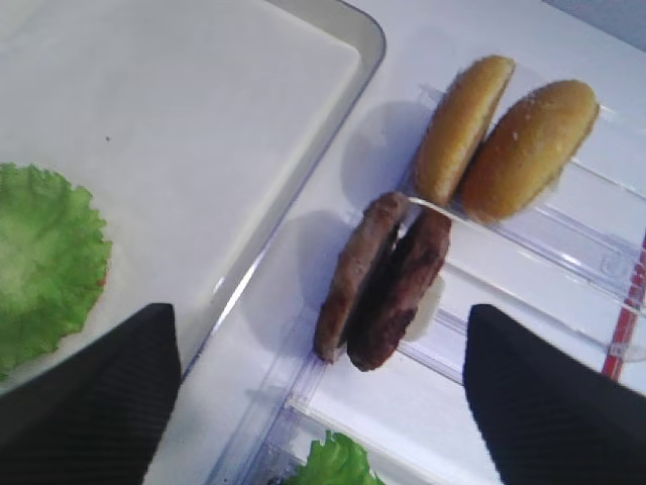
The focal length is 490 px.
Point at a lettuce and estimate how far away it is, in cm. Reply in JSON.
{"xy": [55, 250], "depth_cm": 26.9}
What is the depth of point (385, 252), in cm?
23.0
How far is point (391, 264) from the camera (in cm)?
22.6
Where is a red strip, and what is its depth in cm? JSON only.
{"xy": [627, 322], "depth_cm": 31.7}
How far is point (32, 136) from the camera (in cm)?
30.2
